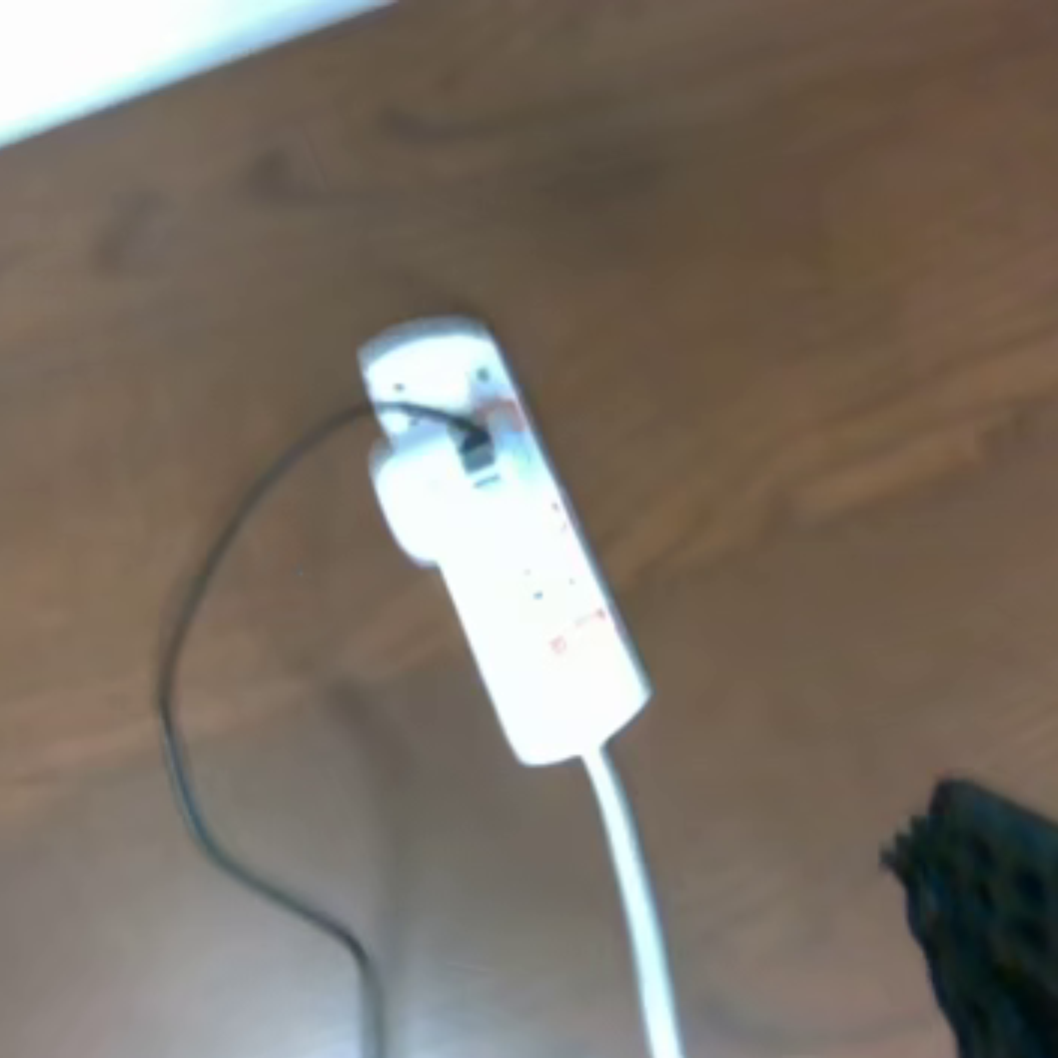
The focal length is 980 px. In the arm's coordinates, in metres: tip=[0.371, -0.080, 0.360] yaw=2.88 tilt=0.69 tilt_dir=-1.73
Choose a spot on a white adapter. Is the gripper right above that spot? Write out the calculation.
White adapter: pixel (475, 505)
Where the gripper would land: (459, 812)
Gap right in the image ≈ 0.009 m
Gap up in the image ≈ 0.130 m
Image right, in the arm's axes = (cos(yaw), sin(yaw)) = (cos(2.88), sin(2.88)) = (-0.966, 0.259)
Image up, in the arm's axes = (-sin(yaw), cos(yaw)) = (-0.259, -0.966)
Move = gap right × image right + gap up × image up = 0.009 × (-0.966, 0.259) + 0.130 × (-0.259, -0.966) = (-0.042, -0.123) m
Goal = tip + move = (0.371, -0.080) + (-0.042, -0.123) = (0.329, -0.203) m
Distance to move = √((-0.042)² + (-0.123)²) = 0.130 m
Lined up (within 0.02 m)? 0.130 ≥ 0.02, so no
